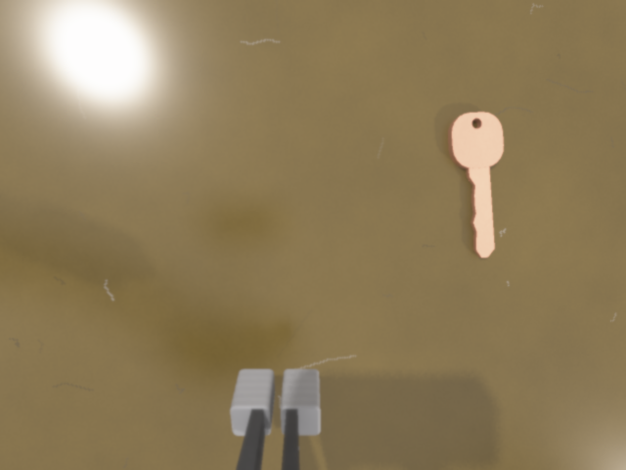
[request] Camera distance of the key at pixel (476, 164)?
[reply] 6.0 inches.
[request] What's the distance to pixel (190, 398) from the camera position?
[reply] 5.5 inches.
[request] Say the depth of pixel (400, 212).
[reply] 6.0 inches.
